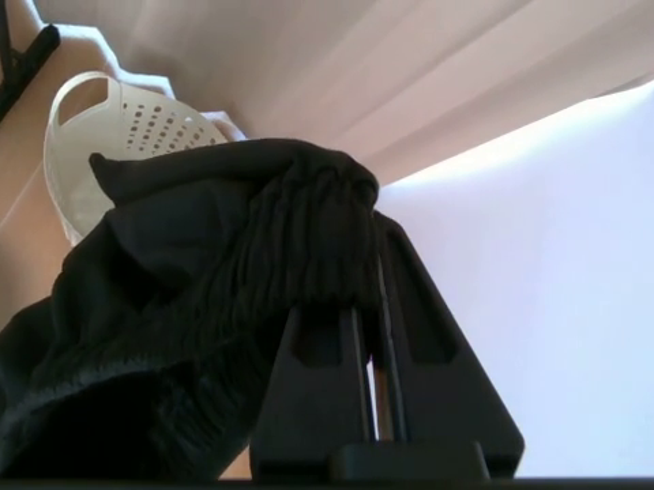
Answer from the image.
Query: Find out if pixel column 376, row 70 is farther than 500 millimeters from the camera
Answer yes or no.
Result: yes
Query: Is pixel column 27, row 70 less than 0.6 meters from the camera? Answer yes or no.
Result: no
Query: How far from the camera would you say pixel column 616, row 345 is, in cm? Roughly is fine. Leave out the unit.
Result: 64
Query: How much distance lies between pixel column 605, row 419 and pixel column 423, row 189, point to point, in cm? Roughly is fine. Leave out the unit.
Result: 73
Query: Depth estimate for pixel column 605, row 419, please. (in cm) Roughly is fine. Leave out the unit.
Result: 61
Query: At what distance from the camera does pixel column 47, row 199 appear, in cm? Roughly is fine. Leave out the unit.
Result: 106
